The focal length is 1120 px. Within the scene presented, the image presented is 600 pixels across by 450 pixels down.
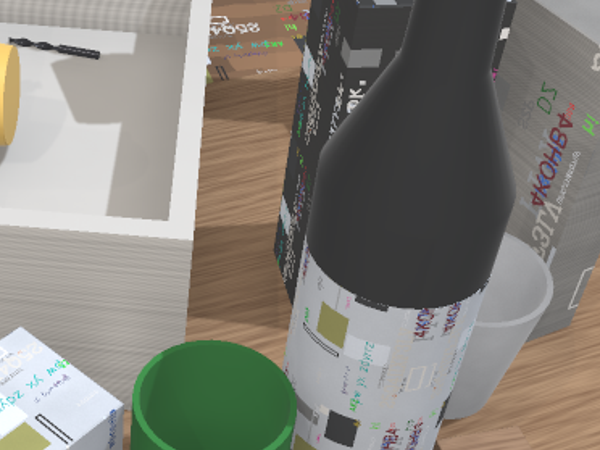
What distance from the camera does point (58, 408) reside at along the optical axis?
476 millimetres

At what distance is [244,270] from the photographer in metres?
0.665

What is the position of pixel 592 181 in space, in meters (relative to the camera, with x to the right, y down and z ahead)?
(0.143, -0.021, 0.577)

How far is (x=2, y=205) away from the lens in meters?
0.678

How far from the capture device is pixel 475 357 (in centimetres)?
55.6

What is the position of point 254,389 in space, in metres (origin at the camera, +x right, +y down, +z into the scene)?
(-0.021, 0.076, 0.517)

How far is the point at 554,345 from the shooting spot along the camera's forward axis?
650mm

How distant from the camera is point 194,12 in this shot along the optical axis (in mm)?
650

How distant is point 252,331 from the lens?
62.7 cm

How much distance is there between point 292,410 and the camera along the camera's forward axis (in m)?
0.482

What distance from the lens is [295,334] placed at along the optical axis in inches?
19.07
